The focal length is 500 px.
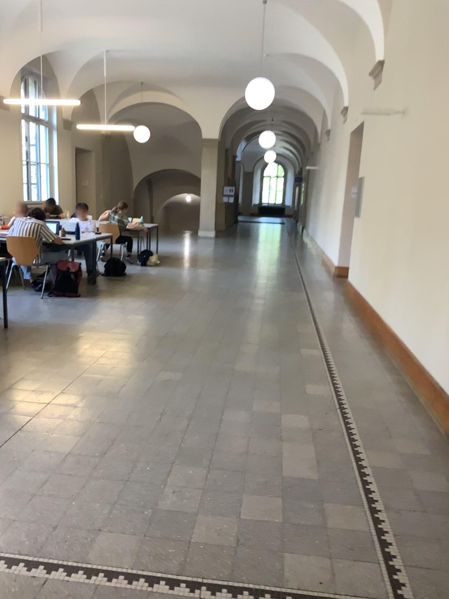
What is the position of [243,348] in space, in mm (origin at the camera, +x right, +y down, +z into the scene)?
(188, 534, 4785)

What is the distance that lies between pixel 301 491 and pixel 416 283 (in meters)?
2.50

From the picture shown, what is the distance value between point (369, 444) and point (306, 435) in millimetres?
388

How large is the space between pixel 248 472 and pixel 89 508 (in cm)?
85

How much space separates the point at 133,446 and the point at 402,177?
138 inches

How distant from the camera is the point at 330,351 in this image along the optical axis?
4840 mm

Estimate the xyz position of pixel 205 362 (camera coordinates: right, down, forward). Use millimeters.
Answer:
(-156, 612, 4375)

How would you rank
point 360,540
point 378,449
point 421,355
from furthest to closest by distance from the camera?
point 421,355, point 378,449, point 360,540

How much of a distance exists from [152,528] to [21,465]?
0.89m

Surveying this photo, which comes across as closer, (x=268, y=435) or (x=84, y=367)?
(x=268, y=435)

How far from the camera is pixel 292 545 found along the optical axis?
2.15m

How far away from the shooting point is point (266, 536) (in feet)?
7.21

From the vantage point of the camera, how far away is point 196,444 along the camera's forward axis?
9.82 ft

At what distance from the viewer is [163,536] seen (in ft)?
7.13

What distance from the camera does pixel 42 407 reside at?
338 centimetres

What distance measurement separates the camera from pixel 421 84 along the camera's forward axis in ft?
14.2

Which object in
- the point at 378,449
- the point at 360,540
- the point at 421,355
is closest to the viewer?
the point at 360,540

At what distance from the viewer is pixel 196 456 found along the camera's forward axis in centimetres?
286

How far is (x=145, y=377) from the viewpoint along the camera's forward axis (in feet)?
13.1

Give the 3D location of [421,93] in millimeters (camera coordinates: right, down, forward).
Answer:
(1721, -1736, 4348)

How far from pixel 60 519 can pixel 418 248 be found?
3557mm
